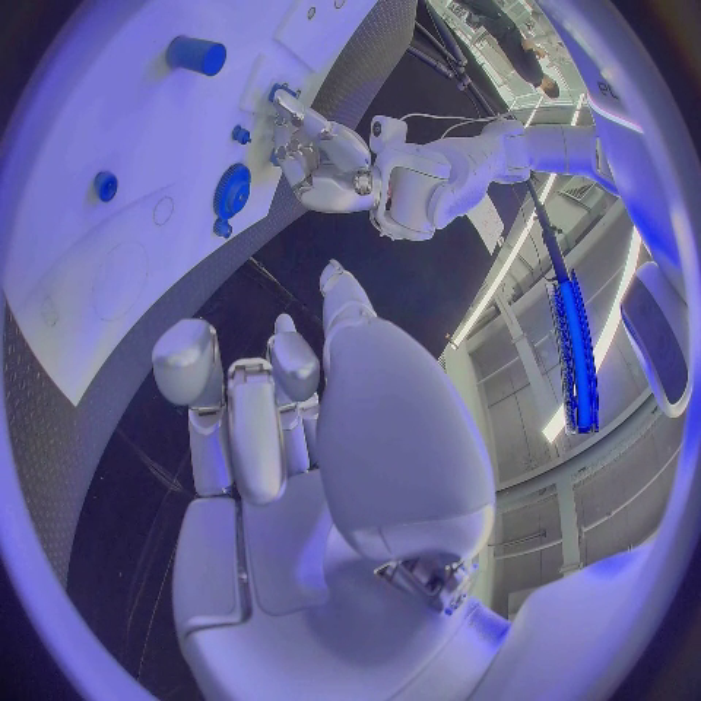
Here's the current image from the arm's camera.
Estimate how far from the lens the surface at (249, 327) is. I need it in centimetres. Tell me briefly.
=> Close to 80.6 centimetres.
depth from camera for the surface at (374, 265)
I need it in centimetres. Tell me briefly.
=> Roughly 103.1 centimetres from the viewpoint.
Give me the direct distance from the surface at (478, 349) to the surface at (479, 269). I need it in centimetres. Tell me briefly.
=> 218.7 centimetres
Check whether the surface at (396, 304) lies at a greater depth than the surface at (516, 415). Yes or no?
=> no
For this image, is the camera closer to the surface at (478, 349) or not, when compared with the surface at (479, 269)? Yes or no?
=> no
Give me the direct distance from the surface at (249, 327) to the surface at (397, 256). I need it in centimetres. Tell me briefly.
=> 82.0 centimetres or so.
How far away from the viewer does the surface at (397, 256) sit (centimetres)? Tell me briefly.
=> I'd estimate 102.0 centimetres.
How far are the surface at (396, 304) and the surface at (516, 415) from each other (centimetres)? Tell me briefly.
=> roughly 239.8 centimetres
